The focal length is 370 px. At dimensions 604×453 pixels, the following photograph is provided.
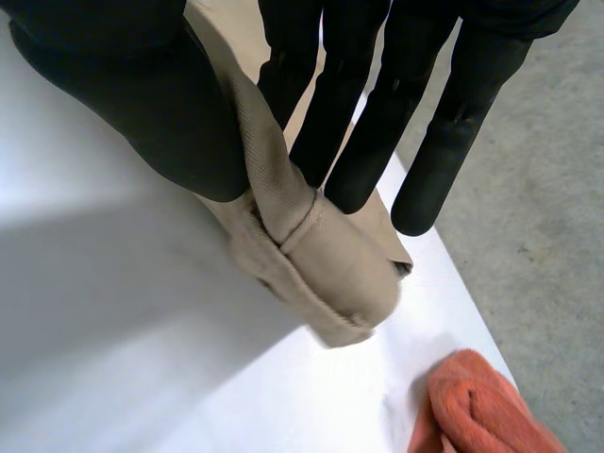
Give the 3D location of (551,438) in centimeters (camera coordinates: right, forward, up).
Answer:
(20.7, 30.2, -17.6)

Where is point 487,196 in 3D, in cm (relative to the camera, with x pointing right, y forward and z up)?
(30.4, 59.7, 4.3)

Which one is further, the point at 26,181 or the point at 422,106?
the point at 422,106

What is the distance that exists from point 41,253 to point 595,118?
0.645 metres

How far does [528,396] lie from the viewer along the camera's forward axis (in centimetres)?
62.4

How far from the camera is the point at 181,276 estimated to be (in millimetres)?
221

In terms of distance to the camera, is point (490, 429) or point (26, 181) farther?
point (490, 429)

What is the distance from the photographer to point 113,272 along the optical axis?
7.58 inches

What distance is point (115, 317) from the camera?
184mm

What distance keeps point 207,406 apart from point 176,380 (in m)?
0.022

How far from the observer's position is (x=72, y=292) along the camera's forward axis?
0.175m

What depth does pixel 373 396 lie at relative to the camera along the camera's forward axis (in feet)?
1.000

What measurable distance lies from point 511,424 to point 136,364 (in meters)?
0.285

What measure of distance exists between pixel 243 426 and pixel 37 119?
20.2 cm

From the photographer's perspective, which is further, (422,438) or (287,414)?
(422,438)

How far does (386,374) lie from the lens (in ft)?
1.093

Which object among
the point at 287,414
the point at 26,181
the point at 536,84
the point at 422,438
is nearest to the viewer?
the point at 26,181

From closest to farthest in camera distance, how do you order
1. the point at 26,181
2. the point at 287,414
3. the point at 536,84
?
1. the point at 26,181
2. the point at 287,414
3. the point at 536,84

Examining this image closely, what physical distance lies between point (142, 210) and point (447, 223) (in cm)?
54.5

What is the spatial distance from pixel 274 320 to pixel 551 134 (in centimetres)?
51.3

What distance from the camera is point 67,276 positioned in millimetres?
176

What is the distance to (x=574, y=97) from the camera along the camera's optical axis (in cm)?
51.3

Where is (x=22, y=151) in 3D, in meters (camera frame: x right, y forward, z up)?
(-0.138, 0.184, 0.036)
